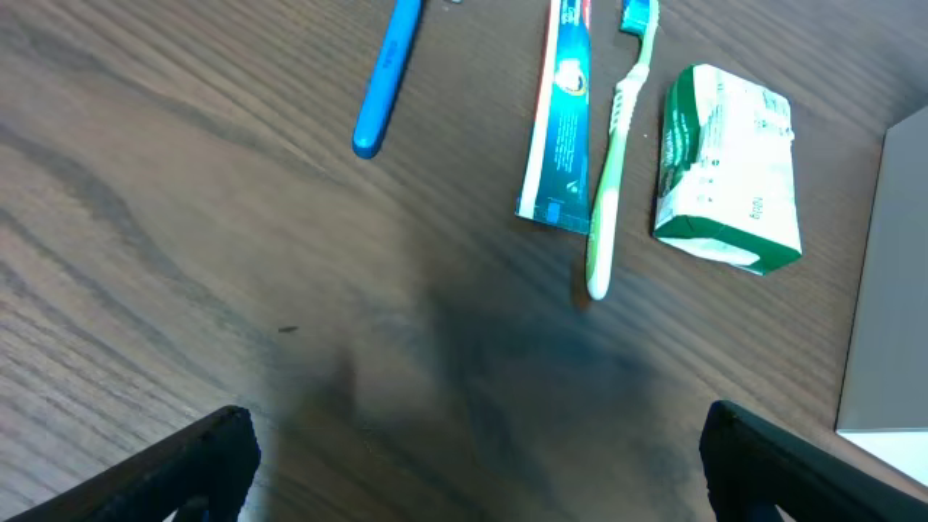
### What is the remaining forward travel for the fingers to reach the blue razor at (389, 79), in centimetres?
14.8 cm.

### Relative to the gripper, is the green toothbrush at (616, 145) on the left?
Nope.

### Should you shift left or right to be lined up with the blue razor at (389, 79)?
Left.

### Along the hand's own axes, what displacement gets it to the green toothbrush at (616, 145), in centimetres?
Right 6.9 cm, then up 2.5 cm, then forward 14.7 cm.

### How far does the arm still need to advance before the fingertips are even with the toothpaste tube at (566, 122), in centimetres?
14.4 cm.

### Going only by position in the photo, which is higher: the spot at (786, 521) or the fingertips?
The fingertips.

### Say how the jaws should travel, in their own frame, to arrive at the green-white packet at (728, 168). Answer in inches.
Right 4.2 in, then up 0.9 in, then forward 4.7 in.

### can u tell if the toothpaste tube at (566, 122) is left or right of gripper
Right.

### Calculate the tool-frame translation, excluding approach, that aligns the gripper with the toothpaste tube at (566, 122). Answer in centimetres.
Right 4.4 cm, then up 3.6 cm.

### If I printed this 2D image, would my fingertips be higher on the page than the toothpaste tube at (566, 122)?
Nope.

